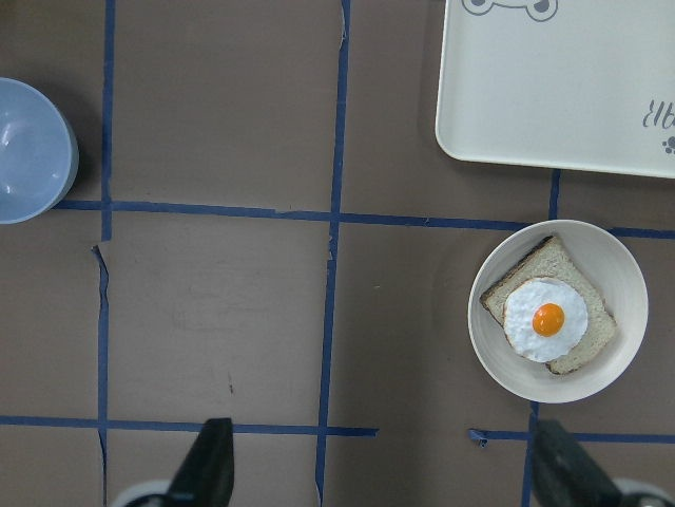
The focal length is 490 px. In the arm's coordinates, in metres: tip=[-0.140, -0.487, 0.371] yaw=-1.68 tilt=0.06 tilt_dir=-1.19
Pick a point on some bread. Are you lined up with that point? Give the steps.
Bread: at (546, 259)
Where the gripper would land: (334, 281)
Gap right in the picture ≈ 0.228 m
Gap up in the picture ≈ 0.022 m
Picture right, in the arm's axes = (cos(yaw), sin(yaw)) = (cos(-1.68), sin(-1.68)) = (-0.109, -0.994)
Picture up, in the arm's axes = (-sin(yaw), cos(yaw)) = (0.994, -0.109)
Move = gap right · picture right + gap up · picture up = 0.228 · (-0.109, -0.994) + 0.022 · (0.994, -0.109) = (-0.003, -0.229) m
Goal = tip + move = (-0.140, -0.487) + (-0.003, -0.229) = (-0.143, -0.716) m
Distance to move = √((-0.003)² + (-0.229)²) = 0.229 m
Lined up (within 0.02 m)? 0.229 ≥ 0.02, so no
